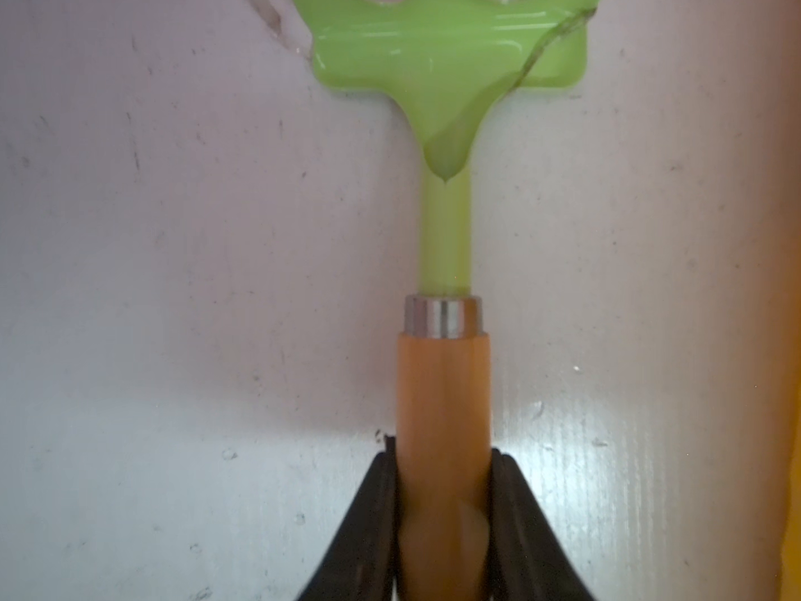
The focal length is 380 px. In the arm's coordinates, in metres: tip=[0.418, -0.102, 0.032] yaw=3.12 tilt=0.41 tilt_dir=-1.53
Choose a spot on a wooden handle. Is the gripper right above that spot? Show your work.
Wooden handle: at (436, 542)
Where the gripper would land: (440, 475)
Error right in the image: about 0.000 m
Error up in the image: about -0.002 m
Image right, in the arm's axes = (cos(yaw), sin(yaw)) = (cos(3.12), sin(3.12)) = (-1.000, 0.022)
Image up, in the arm's axes = (-sin(yaw), cos(yaw)) = (-0.022, -1.000)
Move = error right * image right + error up * image up = 0.000 * (-1.000, 0.022) + (-0.002) * (-0.022, -1.000) = (0.000, 0.002) m
Goal = tip + move = (0.418, -0.102) + (0.000, 0.002) = (0.418, -0.100) m
Distance to move = sqrt(0.000^2 + 0.002^2) = 0.002 m
Lined up (within 0.02 m)? 0.002 < 0.02, so yes
